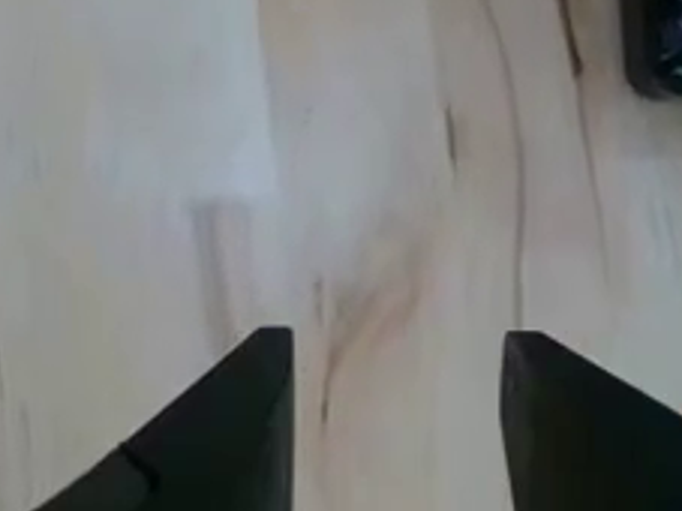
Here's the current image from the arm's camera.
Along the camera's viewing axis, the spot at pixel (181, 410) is 8 cm out.
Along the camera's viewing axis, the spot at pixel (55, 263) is 22 cm out.
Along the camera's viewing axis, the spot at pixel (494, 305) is 24 cm out.
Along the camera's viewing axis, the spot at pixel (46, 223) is 22 cm out.
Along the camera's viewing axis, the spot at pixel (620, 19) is 25 cm out.
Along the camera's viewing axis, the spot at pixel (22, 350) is 22 cm out.
